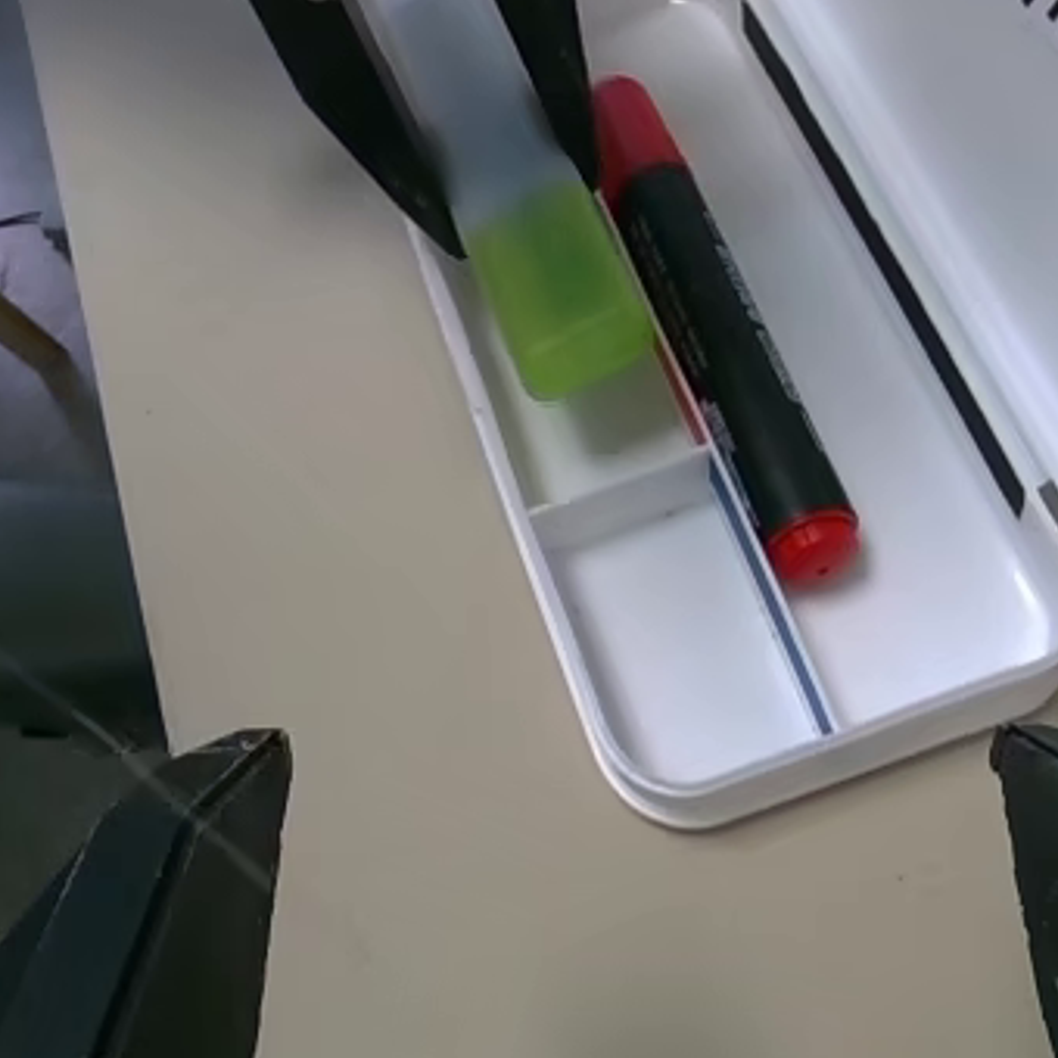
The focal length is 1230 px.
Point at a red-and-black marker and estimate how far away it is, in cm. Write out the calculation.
Position in the image: (704, 306)
Opposite edges: (674, 349), (756, 311)
Size in the image = sqrt((756 - 674)^2 + (349 - 311)^2) = 90 px
Actual size ≈ 1.7 cm
Distance = focal length * actual size / size in the image = 1230 * 1.7 / 90 = 23.2 cm
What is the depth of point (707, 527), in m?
0.228
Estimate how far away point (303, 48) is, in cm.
21.9
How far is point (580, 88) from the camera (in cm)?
22.5
